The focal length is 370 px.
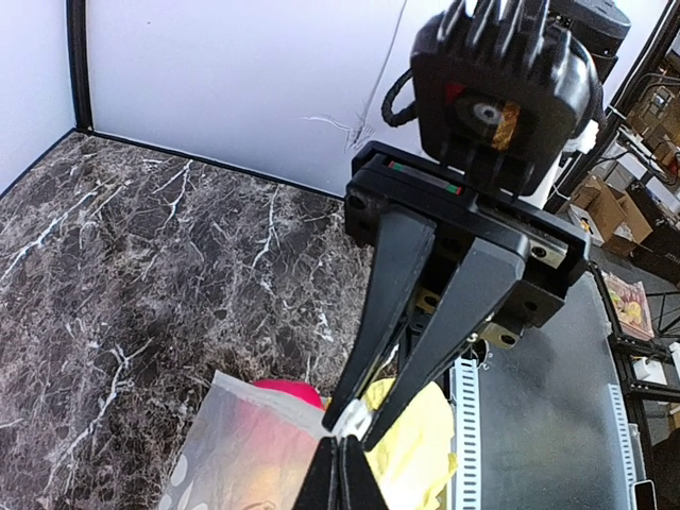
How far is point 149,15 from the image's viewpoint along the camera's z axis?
0.502 m

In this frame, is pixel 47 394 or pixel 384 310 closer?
pixel 384 310

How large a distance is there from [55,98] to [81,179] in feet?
0.726

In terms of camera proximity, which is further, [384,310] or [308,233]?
[308,233]

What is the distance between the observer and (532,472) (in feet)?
1.293

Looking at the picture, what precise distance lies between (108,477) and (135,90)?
674 mm

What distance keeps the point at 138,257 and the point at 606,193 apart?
11.316 feet

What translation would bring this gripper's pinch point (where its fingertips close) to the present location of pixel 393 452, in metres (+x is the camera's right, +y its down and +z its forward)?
(0.043, 0.087, 0.143)

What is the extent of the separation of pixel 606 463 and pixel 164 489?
2.140ft

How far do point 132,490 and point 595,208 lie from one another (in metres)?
3.552

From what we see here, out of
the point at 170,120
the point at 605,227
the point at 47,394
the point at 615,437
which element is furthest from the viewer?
the point at 605,227

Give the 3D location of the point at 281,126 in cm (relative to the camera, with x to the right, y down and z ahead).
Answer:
(-9.3, -24.1, 64.6)

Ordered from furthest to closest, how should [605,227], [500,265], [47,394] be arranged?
[605,227] → [47,394] → [500,265]

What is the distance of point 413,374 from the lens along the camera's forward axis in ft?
0.354

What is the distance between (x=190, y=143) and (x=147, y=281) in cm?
36.4

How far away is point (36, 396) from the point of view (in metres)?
0.301

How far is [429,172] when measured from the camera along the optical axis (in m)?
0.132

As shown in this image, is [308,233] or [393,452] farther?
[308,233]

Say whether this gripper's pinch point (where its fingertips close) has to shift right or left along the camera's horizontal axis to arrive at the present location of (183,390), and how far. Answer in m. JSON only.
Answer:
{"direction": "left", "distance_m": 0.169}

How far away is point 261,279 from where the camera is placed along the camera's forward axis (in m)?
0.500

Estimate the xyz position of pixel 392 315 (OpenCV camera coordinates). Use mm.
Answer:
(20, 19, 116)

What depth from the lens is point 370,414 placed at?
11.2 cm

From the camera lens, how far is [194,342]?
0.412 m

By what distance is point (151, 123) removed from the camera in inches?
26.18

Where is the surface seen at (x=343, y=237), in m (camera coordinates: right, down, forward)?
(0.021, -0.031, 0.599)

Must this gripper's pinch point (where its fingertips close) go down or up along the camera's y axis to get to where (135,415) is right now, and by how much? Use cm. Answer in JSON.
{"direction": "down", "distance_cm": 12.0}

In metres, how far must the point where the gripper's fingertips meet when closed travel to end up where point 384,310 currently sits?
0.046
